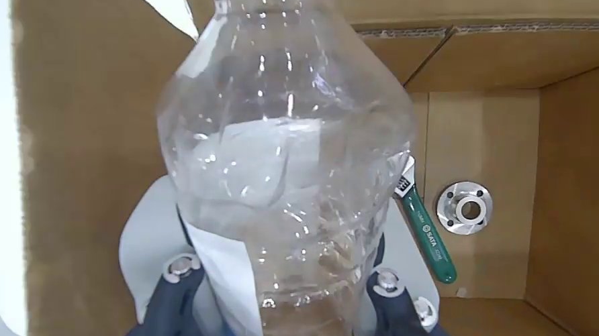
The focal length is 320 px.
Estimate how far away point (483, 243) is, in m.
0.317
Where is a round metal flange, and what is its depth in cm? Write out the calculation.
Pixel: (463, 208)
Edge pixels: (436, 207), (492, 207)
Apparent size = 492 - 436 = 56 px
True size ~ 5.4 cm
Distance = focal length * true size / apparent size = 320 * 5.4 / 56 = 30.9 cm
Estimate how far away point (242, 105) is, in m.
0.075
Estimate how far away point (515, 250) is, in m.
0.314
